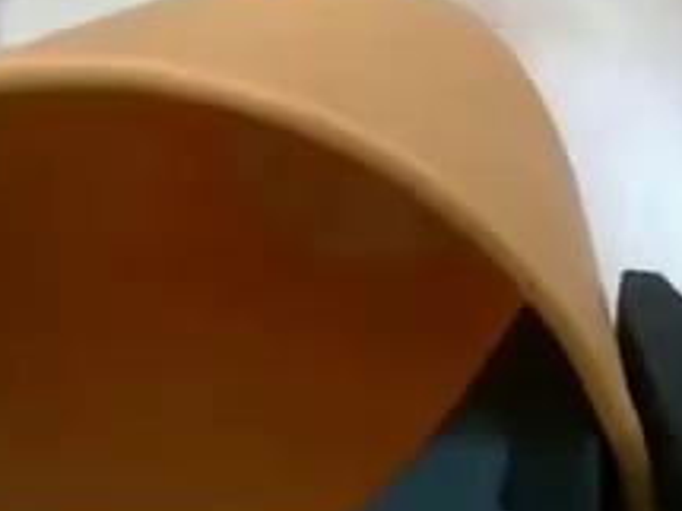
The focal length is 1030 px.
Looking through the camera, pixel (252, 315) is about 156 millimetres away.
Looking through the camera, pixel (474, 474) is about 67 millimetres away.
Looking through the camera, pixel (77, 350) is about 137 millimetres away.
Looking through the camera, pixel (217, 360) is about 149 millimetres away.
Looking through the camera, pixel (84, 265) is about 140 millimetres away.
